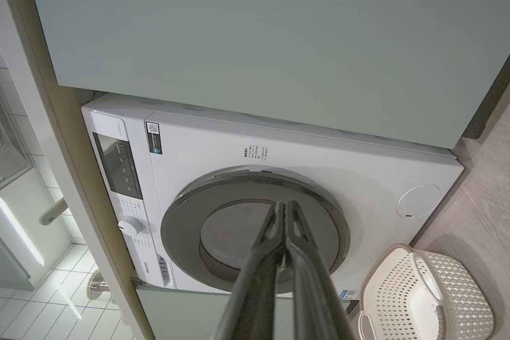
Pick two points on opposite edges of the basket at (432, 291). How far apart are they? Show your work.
Actual size ≈ 29.6 cm
Endpoints: (361, 291), (480, 291)
Size in the image = 480 − 361 = 119 px
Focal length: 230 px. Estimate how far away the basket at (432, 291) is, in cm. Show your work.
Depth = focal length × actual size ÷ size in the image = 230 × 29.6 ÷ 119 = 57.2 cm
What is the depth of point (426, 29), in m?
0.368
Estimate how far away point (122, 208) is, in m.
0.580
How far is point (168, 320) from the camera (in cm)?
86.6
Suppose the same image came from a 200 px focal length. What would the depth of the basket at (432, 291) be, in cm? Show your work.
Depth = focal length × actual size ÷ size in the image = 200 × 29.6 ÷ 119 = 49.7 cm
